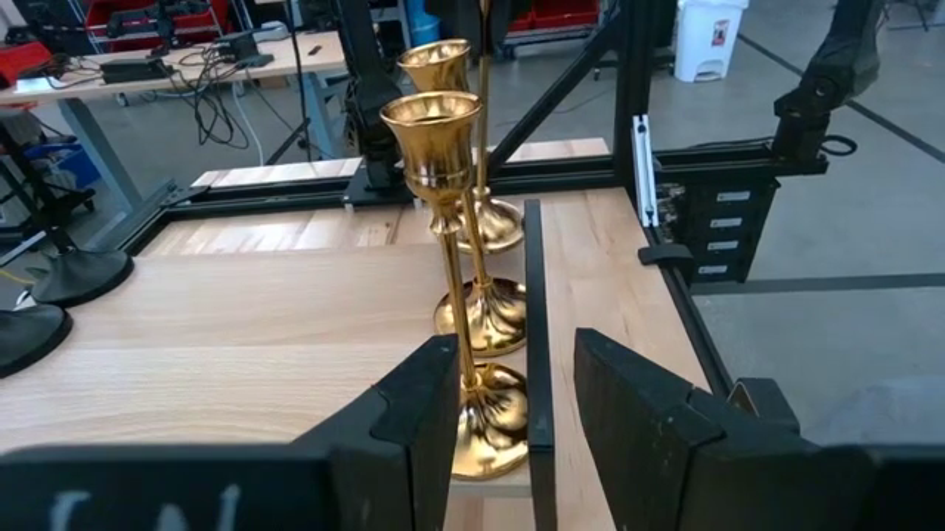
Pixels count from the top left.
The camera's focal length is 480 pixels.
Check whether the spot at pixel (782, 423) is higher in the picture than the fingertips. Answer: nope
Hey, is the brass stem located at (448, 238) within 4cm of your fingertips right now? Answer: nope
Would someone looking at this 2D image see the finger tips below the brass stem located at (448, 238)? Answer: yep
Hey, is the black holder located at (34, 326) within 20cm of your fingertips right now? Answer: nope
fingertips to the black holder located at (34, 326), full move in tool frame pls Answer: 31.1cm left; 9.1cm down; 19.2cm forward
